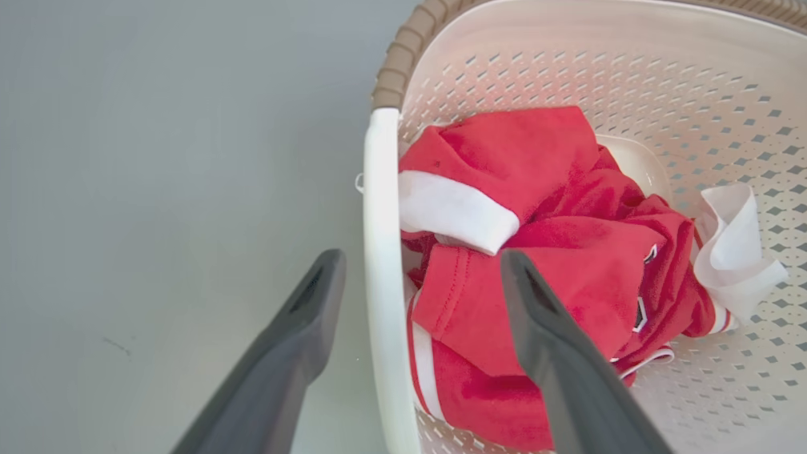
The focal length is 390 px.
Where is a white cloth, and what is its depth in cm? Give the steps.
Location: (736, 245)
Edge pixels: (706, 189), (755, 307)
Size in pixels = sqrt((755 - 706)**2 + (307 - 189)**2) = 128 px
True size ~ 8.0 cm
Depth = focal length * true size / size in pixels = 390 * 8.0 / 128 = 24.4 cm
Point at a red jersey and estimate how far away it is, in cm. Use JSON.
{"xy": [579, 269], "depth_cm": 15.6}
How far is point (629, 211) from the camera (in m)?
0.26
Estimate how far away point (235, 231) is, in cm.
22.5
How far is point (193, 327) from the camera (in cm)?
21.7
